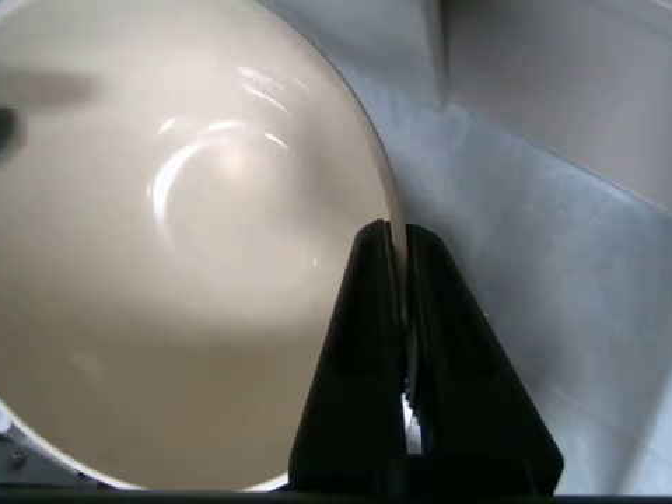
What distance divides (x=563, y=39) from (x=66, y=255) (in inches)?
18.15

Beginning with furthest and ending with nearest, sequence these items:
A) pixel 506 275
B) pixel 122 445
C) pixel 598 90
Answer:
1. pixel 506 275
2. pixel 598 90
3. pixel 122 445

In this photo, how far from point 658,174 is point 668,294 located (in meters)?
0.203

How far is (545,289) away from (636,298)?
108mm

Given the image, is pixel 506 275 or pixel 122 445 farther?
pixel 506 275

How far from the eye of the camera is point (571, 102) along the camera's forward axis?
0.436m

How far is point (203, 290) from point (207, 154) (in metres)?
0.055

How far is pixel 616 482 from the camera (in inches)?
22.23

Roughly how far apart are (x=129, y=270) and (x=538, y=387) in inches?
21.99

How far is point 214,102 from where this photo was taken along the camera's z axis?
0.167 m

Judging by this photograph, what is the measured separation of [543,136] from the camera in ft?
1.463

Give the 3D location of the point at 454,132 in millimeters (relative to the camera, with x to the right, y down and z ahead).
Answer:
(157, -159, 600)

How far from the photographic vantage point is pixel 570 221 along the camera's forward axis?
56.9cm

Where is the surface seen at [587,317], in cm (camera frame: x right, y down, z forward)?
(32.0, 8.3, 56.7)

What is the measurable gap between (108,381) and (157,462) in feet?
0.129

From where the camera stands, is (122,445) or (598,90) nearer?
(122,445)

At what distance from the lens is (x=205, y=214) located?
7.38 inches

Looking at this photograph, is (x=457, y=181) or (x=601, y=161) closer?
(x=601, y=161)

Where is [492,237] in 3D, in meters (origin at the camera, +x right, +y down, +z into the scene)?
(0.205, -0.020, 0.595)

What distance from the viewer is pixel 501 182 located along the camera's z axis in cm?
58.8

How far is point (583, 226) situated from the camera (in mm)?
565

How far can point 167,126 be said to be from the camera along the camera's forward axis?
0.577ft

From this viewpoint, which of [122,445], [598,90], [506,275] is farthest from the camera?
[506,275]
